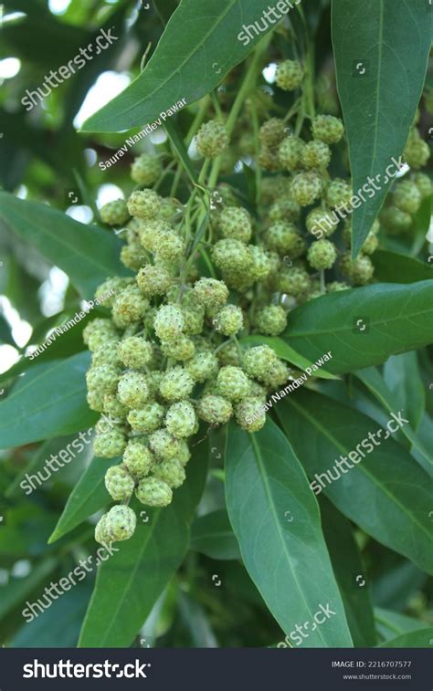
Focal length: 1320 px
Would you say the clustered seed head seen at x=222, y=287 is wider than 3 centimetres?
yes
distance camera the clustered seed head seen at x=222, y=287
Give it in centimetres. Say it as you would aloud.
thirty centimetres
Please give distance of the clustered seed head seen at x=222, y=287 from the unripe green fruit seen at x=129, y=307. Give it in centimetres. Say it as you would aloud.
two centimetres
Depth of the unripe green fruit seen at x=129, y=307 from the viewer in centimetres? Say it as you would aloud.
thirty centimetres
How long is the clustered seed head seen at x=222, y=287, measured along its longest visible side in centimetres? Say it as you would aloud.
eleven centimetres
